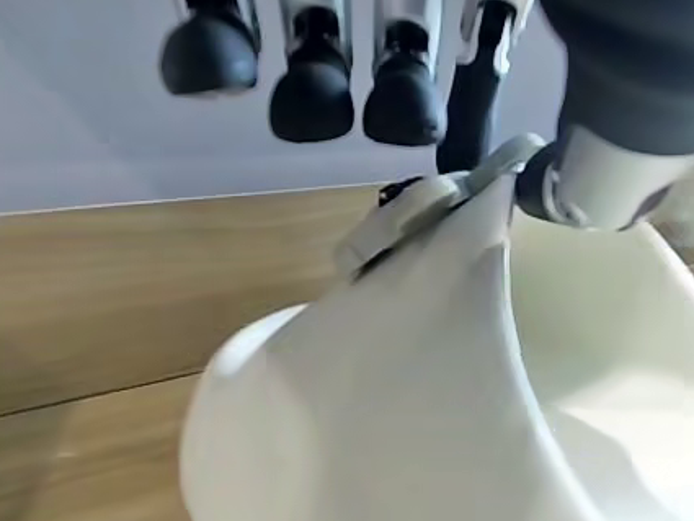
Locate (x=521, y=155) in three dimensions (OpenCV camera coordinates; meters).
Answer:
(0.036, -0.021, 0.101)

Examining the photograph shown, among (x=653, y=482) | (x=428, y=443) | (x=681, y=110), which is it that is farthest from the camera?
(x=653, y=482)

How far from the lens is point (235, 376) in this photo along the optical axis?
12.7 cm

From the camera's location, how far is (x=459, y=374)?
3.44 inches

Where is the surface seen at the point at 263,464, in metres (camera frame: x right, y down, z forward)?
(-0.017, 0.043, 0.110)

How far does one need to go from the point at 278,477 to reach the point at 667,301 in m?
0.124

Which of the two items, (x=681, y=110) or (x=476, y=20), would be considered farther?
(x=476, y=20)

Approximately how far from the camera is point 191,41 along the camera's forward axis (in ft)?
0.314

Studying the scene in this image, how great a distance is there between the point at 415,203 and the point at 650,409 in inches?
3.85

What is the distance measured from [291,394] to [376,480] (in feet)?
0.084

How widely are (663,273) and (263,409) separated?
12.3 centimetres

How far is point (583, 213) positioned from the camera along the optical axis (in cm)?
8.6

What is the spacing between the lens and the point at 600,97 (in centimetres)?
6.5

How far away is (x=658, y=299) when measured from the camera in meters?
0.151

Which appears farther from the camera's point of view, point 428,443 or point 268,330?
point 268,330

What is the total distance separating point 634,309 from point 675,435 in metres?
0.040

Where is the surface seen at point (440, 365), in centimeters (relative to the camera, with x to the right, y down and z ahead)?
(1.7, 1.9, 9.1)

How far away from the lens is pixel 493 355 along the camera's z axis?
83 millimetres

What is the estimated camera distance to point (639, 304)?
0.156 m

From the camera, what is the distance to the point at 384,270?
108 millimetres

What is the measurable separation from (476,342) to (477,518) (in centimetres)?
2.8

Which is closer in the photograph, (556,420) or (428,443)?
(428,443)

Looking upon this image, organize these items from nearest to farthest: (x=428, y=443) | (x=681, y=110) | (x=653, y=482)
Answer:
(x=681, y=110) → (x=428, y=443) → (x=653, y=482)
